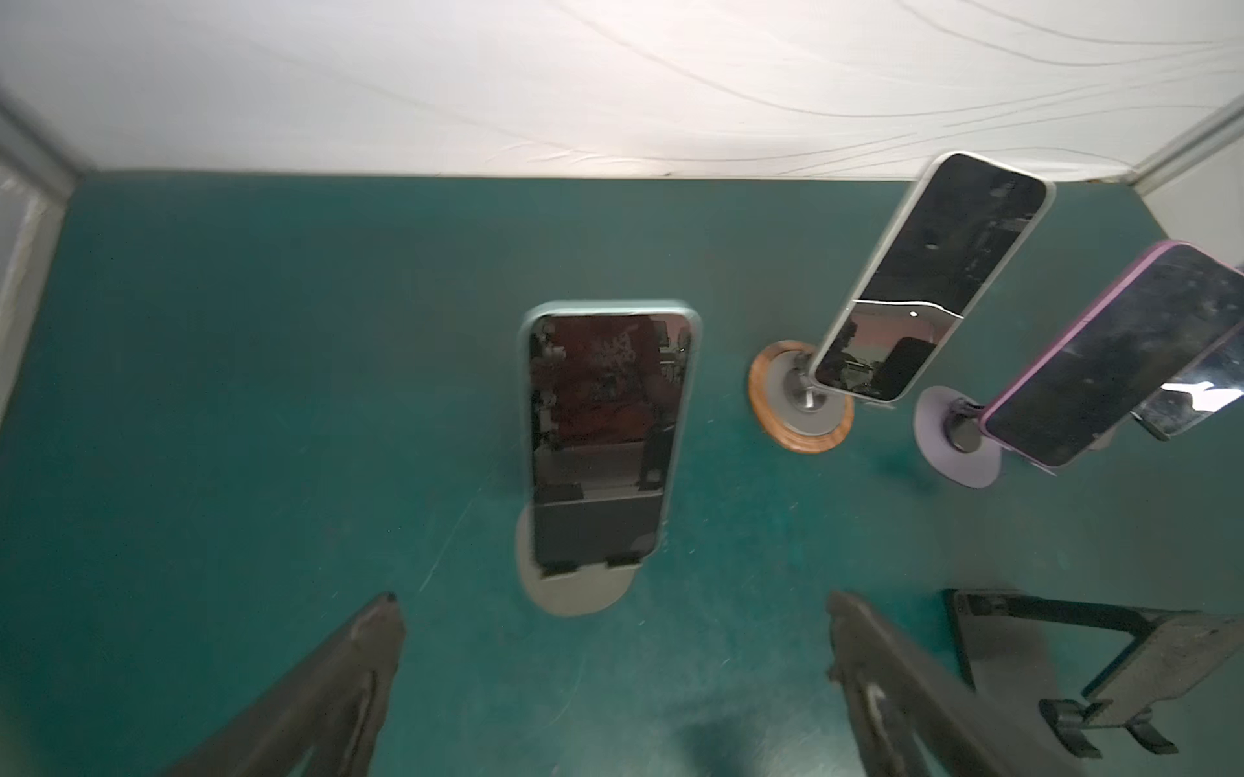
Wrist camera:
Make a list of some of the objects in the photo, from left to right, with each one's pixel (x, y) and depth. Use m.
1. smartphone: [606, 392], 0.183 m
2. round wooden phone stand: [803, 420], 0.356 m
3. purple phone stand: [947, 434], 0.380 m
4. smartphone: [957, 226], 0.243 m

